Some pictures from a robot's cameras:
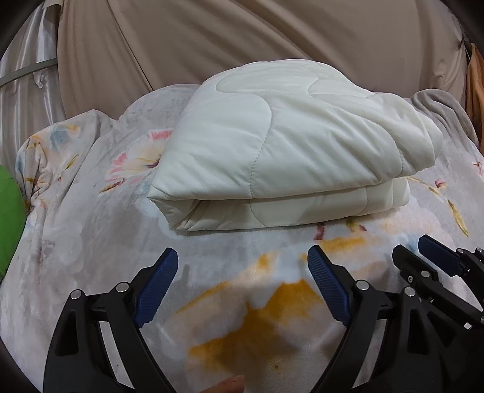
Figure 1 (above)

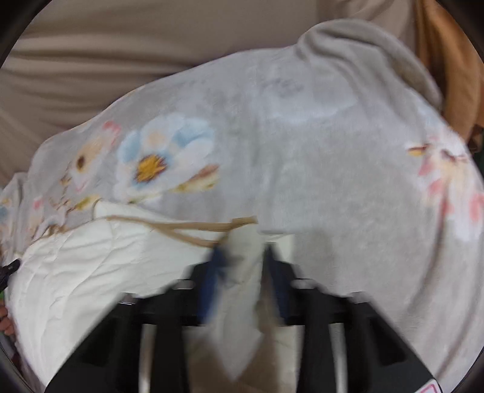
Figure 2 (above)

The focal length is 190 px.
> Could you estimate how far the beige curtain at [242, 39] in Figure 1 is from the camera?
0.365 m
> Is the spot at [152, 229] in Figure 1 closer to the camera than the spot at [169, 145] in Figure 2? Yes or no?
yes
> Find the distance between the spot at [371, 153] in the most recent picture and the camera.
0.178 m
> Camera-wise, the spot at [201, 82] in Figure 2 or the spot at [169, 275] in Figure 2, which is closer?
the spot at [169, 275] in Figure 2
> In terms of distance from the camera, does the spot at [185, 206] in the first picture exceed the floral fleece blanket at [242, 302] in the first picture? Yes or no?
yes
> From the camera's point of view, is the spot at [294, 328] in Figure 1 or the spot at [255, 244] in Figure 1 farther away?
the spot at [255, 244] in Figure 1
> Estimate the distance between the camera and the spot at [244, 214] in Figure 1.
0.158 m
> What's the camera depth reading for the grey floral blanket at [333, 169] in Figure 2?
0.175 m
